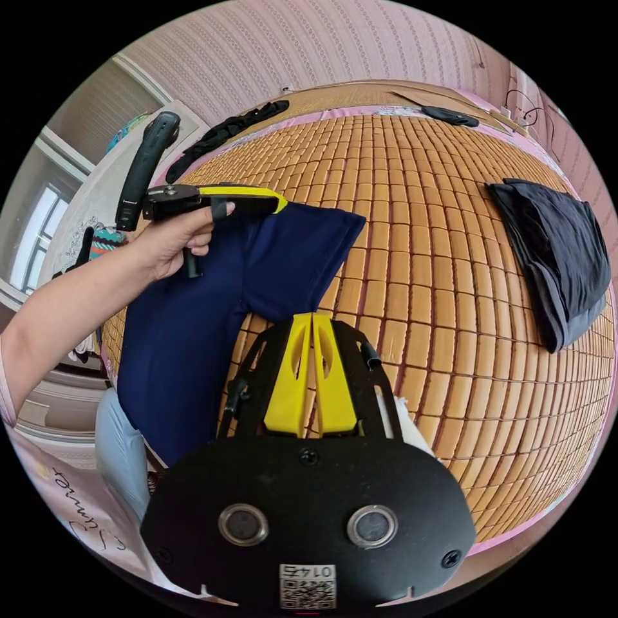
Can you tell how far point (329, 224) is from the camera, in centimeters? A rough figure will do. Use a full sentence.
The depth of point (329, 224) is 20 centimeters.

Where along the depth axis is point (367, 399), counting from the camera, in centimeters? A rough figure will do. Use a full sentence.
From where the picture was taken, point (367, 399) is about 7 centimeters away.

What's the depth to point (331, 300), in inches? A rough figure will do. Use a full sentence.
Point (331, 300) appears at a camera distance of 7 inches.

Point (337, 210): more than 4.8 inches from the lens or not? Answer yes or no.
yes

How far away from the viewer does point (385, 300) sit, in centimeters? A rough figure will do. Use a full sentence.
The estimated depth of point (385, 300) from the camera is 16 centimeters.

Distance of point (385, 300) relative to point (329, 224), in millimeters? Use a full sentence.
From point (329, 224) to point (385, 300) it is 110 millimeters.

